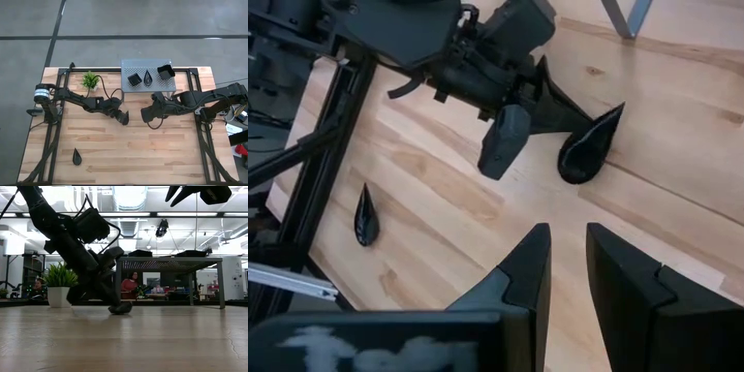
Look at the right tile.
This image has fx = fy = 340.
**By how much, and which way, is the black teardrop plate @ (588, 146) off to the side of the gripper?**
right 1.4 inches

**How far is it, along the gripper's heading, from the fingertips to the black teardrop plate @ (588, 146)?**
9.4 inches

